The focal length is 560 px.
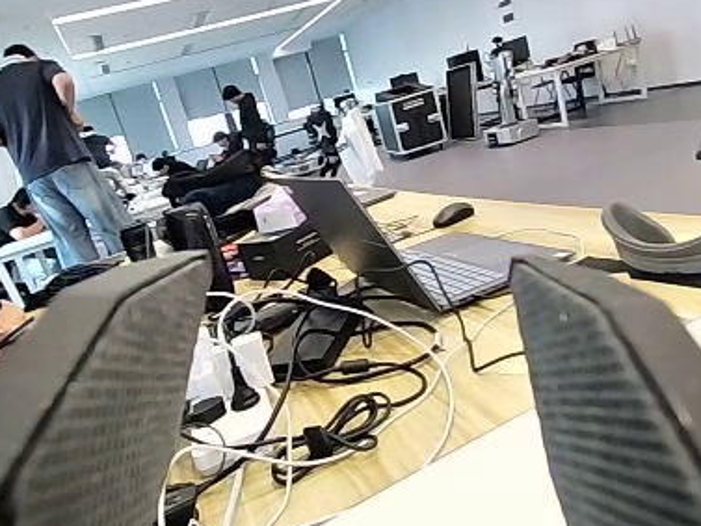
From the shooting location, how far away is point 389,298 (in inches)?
35.32

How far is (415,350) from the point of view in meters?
0.726

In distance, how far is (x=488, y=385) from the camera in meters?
0.611

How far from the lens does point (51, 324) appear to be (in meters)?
0.070

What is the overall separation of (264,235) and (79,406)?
1.243 m

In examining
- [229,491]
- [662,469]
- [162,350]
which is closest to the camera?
[662,469]

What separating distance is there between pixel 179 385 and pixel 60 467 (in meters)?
0.030

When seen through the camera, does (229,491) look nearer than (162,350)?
No

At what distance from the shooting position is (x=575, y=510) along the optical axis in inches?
3.08

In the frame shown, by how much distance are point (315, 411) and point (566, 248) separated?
19.98 inches

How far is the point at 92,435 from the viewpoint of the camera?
65mm

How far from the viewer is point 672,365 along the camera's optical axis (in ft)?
0.202

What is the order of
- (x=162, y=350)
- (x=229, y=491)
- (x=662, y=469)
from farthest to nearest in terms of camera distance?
(x=229, y=491) → (x=162, y=350) → (x=662, y=469)

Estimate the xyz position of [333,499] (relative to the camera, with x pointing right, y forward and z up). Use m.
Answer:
(-0.015, 0.508, -0.211)

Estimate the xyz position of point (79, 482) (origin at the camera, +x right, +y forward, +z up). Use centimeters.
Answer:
(-3.0, 6.3, -2.4)

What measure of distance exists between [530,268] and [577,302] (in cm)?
1.5

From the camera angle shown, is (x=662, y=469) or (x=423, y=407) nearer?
(x=662, y=469)

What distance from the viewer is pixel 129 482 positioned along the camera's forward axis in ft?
0.244

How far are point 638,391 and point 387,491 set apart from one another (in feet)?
1.525

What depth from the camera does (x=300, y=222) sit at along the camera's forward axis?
4.228 ft

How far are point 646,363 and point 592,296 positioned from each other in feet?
0.042

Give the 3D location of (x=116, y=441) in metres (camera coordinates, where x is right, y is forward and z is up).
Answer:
(-0.029, 0.071, -0.022)
